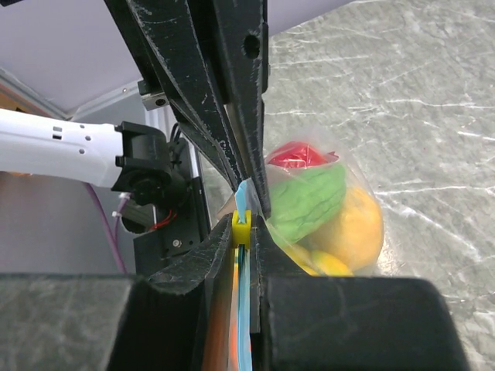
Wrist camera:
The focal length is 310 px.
[request] How far forward, along the gripper's axis, is the yellow lemon @ column 358, row 239 from the tips of the jaws?
[reply] 5.4 cm
[request] In order to align with the yellow lemon @ column 358, row 239, should the arm translate left or right?
[reply] right
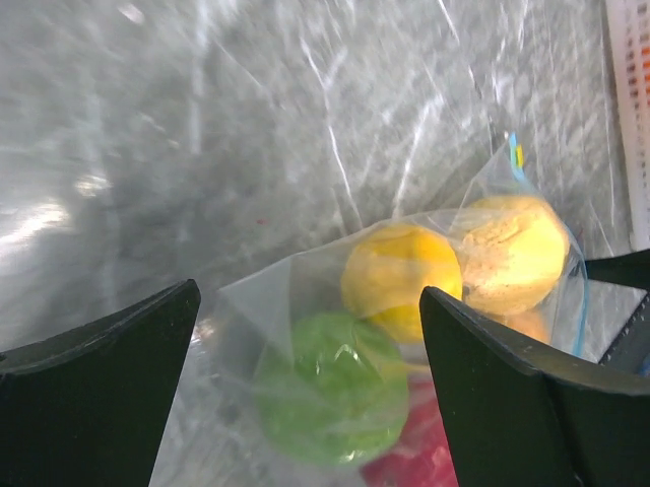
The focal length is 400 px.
[request] How far forward, along the gripper's axis, is the yellow fruit @ column 402, row 259 from the tips of the jaws?
[reply] 3.9 cm
[request] In order to align with the yellow fruit @ column 402, row 259, should the arm translate left or right?
[reply] right
